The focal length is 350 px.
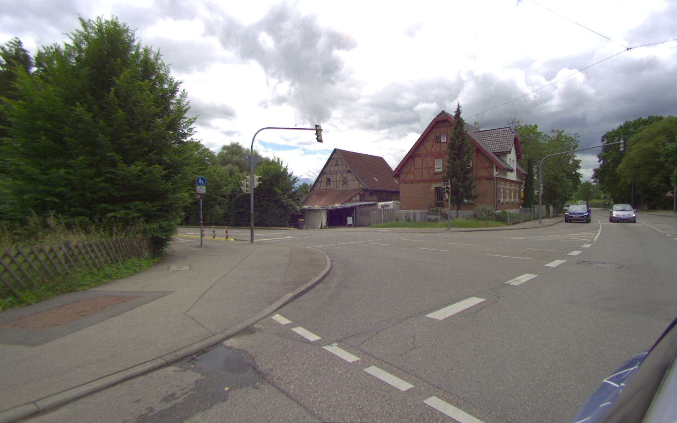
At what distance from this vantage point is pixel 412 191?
37.2 meters

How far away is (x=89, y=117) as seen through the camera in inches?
417

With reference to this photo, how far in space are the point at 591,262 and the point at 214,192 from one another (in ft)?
155

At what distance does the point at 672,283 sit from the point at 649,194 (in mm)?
82910

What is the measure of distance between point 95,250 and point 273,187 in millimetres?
28811

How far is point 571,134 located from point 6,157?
53.1m

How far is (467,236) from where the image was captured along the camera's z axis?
63.2 feet

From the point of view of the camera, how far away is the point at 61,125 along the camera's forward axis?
979 centimetres

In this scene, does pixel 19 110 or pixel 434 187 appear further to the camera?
pixel 434 187

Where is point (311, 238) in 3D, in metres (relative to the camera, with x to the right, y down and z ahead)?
(-1.23, 1.64, 18.99)

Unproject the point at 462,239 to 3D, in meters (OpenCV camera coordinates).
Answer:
(6.26, 1.51, 17.08)

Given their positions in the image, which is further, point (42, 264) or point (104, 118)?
point (104, 118)

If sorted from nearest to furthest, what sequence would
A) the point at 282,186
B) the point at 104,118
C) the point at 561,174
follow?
the point at 104,118, the point at 282,186, the point at 561,174

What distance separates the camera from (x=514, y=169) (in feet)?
117

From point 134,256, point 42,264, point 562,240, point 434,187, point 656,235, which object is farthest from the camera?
point 434,187

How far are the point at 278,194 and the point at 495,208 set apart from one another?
823 inches

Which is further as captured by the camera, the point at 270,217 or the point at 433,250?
the point at 270,217

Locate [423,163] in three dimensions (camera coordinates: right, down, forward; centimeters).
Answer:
(929, -443, 3625)

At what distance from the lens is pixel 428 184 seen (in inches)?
1419

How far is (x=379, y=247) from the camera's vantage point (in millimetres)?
13698

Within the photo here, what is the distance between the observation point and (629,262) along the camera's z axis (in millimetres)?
9372

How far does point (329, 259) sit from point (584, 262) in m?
6.78

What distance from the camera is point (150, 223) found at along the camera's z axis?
422 inches
